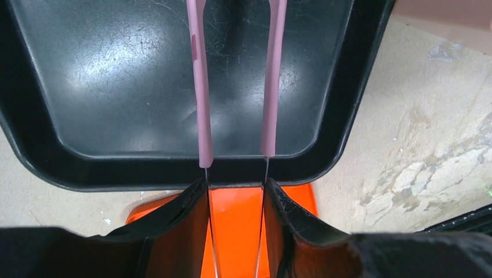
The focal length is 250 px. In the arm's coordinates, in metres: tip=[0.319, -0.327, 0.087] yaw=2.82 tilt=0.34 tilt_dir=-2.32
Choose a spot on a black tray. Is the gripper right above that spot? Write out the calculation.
Black tray: at (98, 119)
Spot straight below the gripper: (227, 130)
Gap right in the picture ≈ -0.098 m
Gap up in the picture ≈ 0.017 m
Picture right, in the arm's axes = (cos(yaw), sin(yaw)) = (cos(2.82), sin(2.82)) = (-0.949, 0.316)
Picture up, in the arm's axes = (-sin(yaw), cos(yaw)) = (-0.316, -0.949)
Move = gap right × picture right + gap up × picture up = -0.098 × (-0.949, 0.316) + 0.017 × (-0.316, -0.949) = (0.088, -0.047) m
Goal = tip + move = (0.319, -0.327) + (0.088, -0.047) = (0.407, -0.374) m
Length of the move = √(0.088² + (-0.047)²) = 0.100 m
Lined up (within 0.02 m)? 0.100 ≥ 0.02, so no
